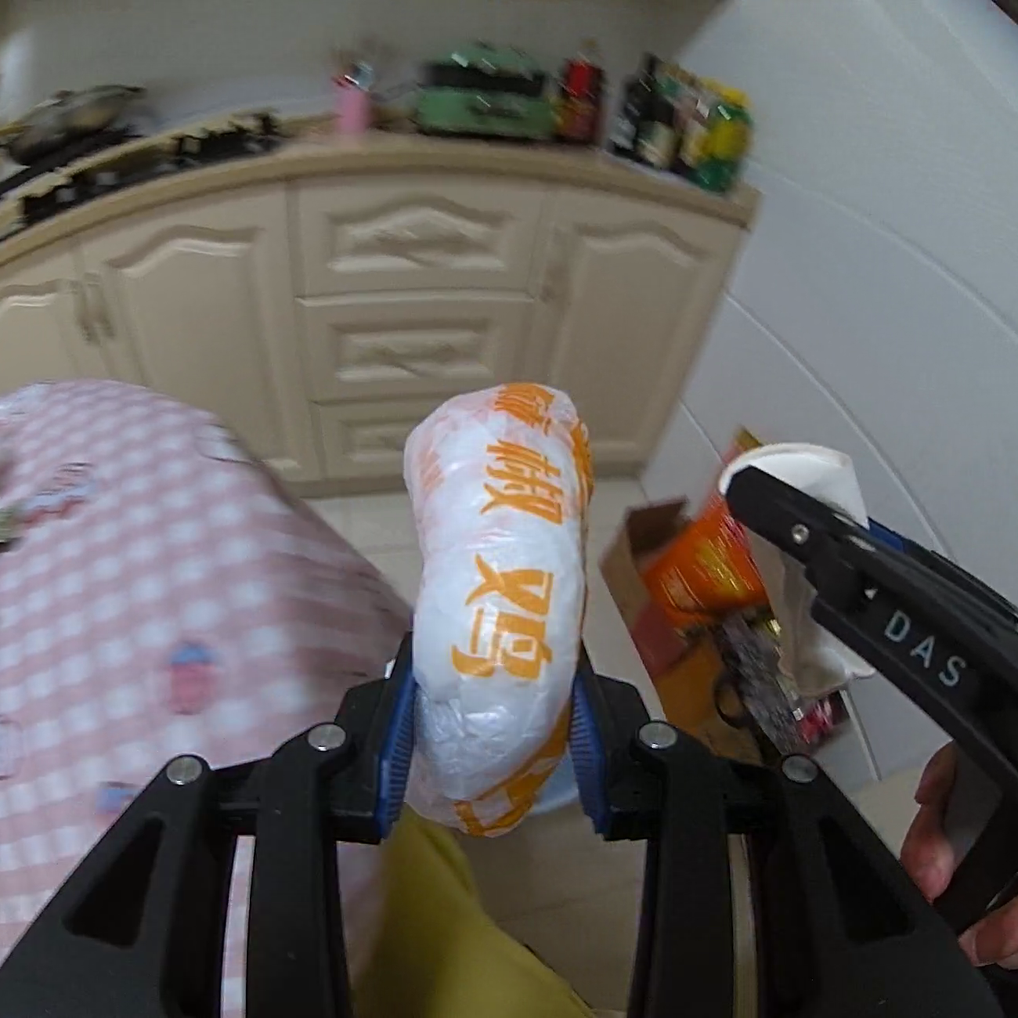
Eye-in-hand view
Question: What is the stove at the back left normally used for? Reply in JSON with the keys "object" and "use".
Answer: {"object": "stove", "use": "cooking food"}

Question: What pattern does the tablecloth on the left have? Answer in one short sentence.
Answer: It has a pink and white checked pattern with small pictures on it.

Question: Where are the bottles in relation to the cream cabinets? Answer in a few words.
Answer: On the counter above the cabinets

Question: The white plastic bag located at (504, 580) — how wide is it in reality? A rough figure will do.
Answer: 4cm

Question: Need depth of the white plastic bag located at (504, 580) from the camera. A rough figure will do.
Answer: 10cm

